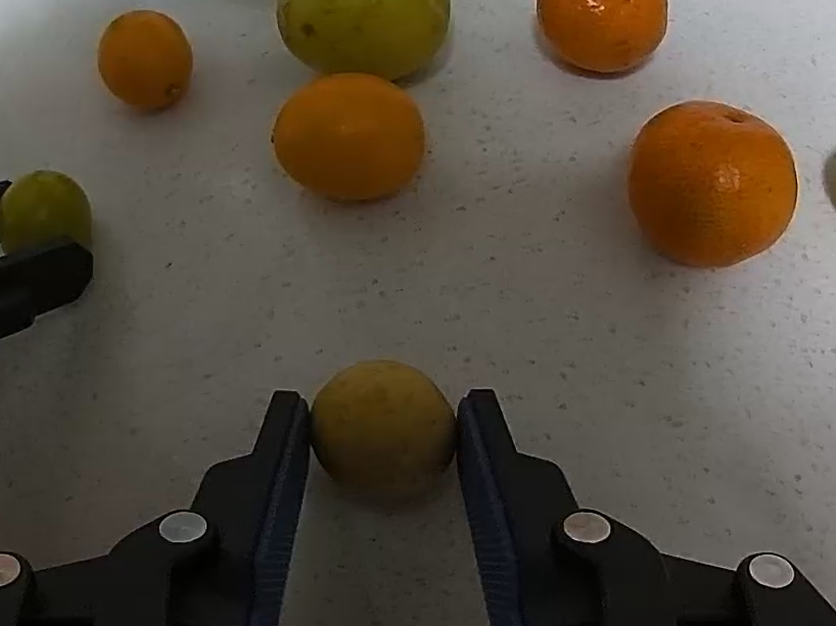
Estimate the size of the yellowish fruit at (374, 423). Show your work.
Actual size ~ 2.8 cm
Endpoints: (323, 388), (443, 471)
Size in the image = sqrt((443 - 323)**2 + (471 - 388)**2) = 146 px
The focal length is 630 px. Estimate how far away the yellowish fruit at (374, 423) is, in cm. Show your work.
Distance = focal length * actual size / size in the image = 630 * 2.8 / 146 = 12.1 cm
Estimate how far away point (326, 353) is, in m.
0.15
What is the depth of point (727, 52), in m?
0.19
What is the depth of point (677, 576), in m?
0.07
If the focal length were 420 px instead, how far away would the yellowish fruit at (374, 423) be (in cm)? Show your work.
Distance = focal length * actual size / size in the image = 420 * 2.8 / 146 = 8.1 cm
